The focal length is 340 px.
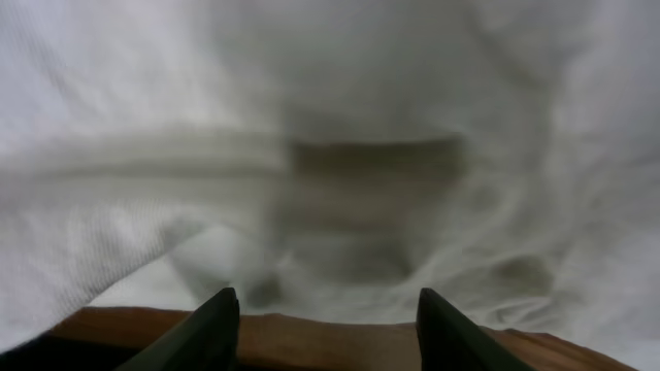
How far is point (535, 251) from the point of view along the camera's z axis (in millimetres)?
116

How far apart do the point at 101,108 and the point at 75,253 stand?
47mm

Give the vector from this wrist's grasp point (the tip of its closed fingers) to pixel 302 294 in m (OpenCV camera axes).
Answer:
(-0.009, 0.005, 0.026)

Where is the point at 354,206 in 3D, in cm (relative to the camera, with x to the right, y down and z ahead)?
(0.6, 0.5, 9.0)

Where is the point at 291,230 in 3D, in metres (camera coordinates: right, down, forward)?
(-0.011, 0.012, 0.095)

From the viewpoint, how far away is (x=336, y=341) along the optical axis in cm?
16.7

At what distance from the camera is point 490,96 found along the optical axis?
2.72 inches

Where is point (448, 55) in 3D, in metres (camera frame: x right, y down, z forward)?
(0.022, -0.025, 0.062)

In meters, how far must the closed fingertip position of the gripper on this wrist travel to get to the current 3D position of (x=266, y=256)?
0.02

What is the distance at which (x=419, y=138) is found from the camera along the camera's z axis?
7.6cm

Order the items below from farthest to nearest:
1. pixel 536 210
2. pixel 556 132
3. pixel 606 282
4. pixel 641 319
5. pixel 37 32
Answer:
pixel 641 319, pixel 606 282, pixel 536 210, pixel 556 132, pixel 37 32

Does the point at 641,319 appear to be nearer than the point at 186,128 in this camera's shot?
No

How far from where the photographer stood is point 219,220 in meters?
0.09

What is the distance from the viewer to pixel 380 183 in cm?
8.5

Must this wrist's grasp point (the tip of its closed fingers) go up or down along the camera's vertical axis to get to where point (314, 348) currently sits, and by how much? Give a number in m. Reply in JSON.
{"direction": "down", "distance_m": 0.050}

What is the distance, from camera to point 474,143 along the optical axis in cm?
7.8

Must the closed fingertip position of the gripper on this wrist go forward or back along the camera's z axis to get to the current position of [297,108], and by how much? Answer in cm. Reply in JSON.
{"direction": "back", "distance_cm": 2.8}

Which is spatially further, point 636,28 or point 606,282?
point 606,282

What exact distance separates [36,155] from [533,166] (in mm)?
115

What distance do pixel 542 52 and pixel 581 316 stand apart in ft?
0.51

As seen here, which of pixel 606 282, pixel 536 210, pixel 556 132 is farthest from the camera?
pixel 606 282

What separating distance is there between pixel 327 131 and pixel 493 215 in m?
0.06

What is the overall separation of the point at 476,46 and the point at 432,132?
0.77 inches

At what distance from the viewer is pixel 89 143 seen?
2.71 inches

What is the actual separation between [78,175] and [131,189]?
0.01m

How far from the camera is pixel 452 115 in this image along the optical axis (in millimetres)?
72
